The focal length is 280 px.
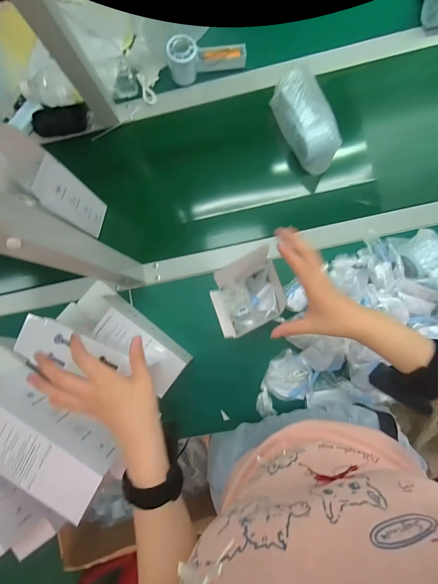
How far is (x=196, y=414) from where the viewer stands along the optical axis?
1.724 feet

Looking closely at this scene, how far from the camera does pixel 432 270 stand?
46.0 centimetres

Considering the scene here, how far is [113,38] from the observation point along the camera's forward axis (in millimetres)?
610

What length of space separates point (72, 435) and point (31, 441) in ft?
0.141

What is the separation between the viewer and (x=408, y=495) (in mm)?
188

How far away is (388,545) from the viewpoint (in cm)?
16.4

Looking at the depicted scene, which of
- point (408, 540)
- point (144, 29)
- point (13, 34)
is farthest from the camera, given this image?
point (13, 34)

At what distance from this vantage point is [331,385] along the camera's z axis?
503 mm

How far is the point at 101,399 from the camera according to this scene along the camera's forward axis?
304 millimetres

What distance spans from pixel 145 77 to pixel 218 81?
153 mm

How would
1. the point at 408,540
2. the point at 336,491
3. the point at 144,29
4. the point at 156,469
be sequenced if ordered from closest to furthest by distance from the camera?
the point at 408,540 < the point at 336,491 < the point at 156,469 < the point at 144,29

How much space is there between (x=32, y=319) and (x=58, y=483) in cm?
26.7

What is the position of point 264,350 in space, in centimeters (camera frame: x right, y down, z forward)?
(8.4, 10.9, 52.5)

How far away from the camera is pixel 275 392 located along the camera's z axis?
51.1cm

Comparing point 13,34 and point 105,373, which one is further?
point 13,34

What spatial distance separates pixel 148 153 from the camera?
2.371 ft

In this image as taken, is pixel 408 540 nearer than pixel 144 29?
Yes

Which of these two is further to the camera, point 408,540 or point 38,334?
point 38,334

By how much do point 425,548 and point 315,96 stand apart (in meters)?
0.629

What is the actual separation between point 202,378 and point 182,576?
1.122 feet

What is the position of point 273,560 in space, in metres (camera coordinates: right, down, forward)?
(0.034, 0.168, 0.176)

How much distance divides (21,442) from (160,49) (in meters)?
0.744

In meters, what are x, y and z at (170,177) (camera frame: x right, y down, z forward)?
(-0.136, -0.319, 0.787)
